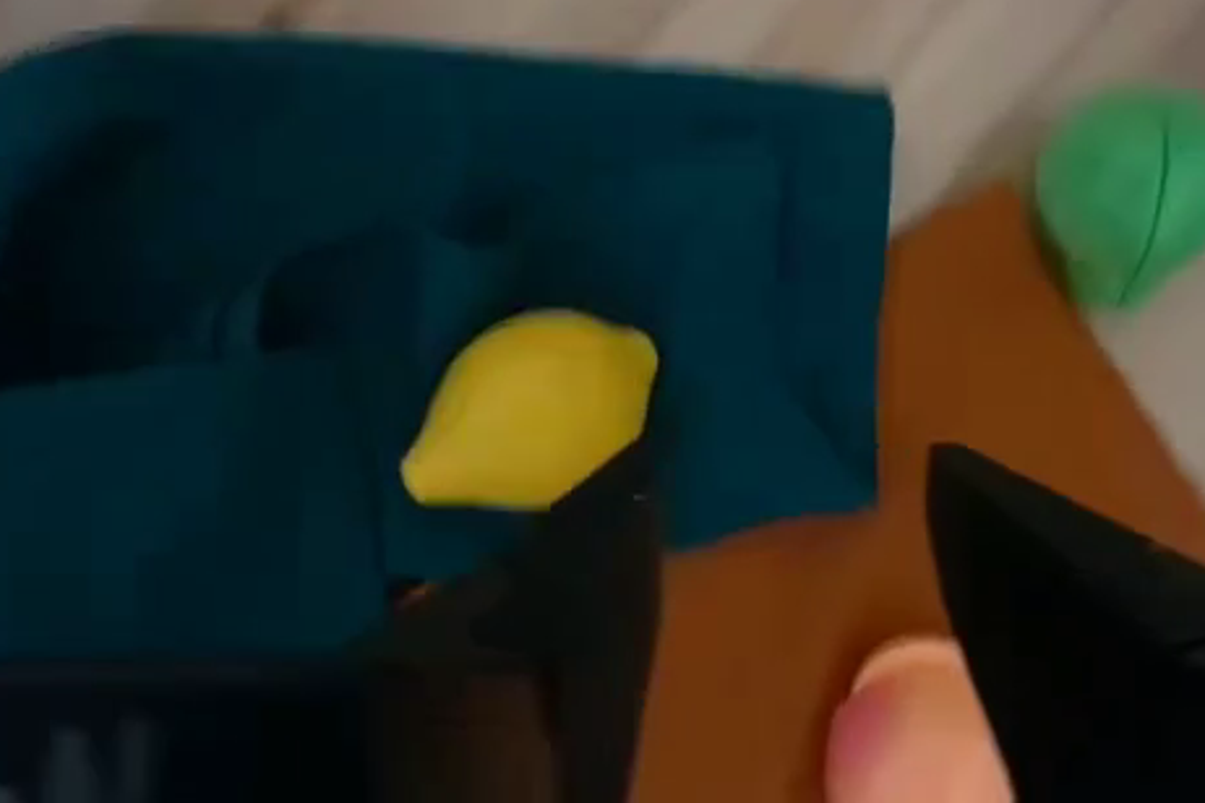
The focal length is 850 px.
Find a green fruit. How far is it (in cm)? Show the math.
Location: (1138, 175)
Edge pixels: (1101, 94), (1176, 266)
Apparent span = sqrt((1176 - 1101)^2 + (266 - 94)^2) = 188 px
True span: about 4.7 cm
Distance = focal length * true span / apparent span = 850 * 4.7 / 188 = 21.2 cm
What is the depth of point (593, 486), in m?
0.091
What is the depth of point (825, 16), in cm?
22.2
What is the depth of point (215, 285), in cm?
18.9
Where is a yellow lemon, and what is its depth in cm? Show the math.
Location: (541, 400)
Edge pixels: (432, 404), (645, 416)
Apparent span = sqrt((645 - 432)^2 + (416 - 404)^2) = 213 px
True span: about 4.8 cm
Distance = focal length * true span / apparent span = 850 * 4.8 / 213 = 19.2 cm
